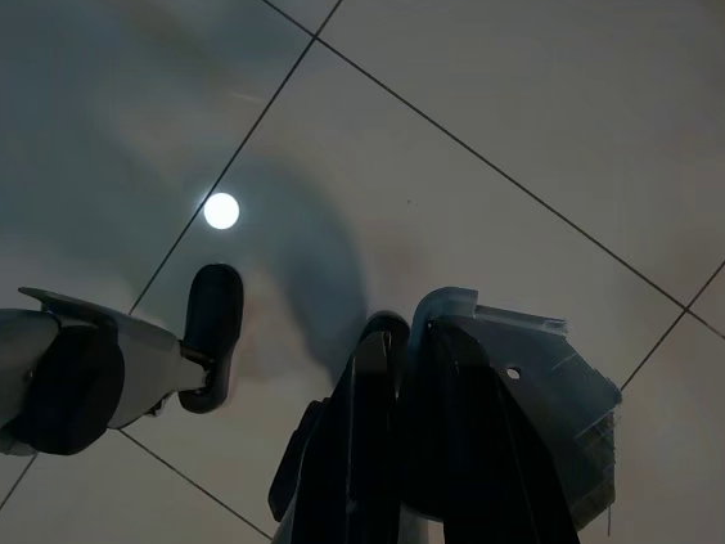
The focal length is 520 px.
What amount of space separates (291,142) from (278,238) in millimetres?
125

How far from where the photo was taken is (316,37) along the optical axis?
659 millimetres

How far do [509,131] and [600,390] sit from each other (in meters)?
0.594

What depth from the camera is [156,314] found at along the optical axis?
0.685 meters

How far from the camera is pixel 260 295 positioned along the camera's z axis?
2.219 feet

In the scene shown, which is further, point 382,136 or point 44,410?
point 382,136

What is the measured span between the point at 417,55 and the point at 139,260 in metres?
0.447

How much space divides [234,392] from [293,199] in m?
0.265

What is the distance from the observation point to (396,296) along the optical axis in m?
0.667

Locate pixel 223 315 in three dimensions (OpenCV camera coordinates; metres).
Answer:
(-0.175, 0.054, 0.654)

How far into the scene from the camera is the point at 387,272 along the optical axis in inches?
26.20

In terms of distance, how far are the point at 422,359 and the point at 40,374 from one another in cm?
29.5

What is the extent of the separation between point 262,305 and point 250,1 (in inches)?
15.36

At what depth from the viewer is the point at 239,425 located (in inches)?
26.99

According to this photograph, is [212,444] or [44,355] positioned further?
[212,444]

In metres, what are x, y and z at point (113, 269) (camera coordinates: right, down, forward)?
(-0.329, -0.004, 0.688)

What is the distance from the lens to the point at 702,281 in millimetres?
655

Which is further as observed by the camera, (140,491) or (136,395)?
(140,491)

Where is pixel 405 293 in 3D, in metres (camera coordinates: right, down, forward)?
(0.056, 0.027, 0.666)

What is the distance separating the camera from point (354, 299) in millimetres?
669

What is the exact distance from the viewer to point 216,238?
2.220 ft
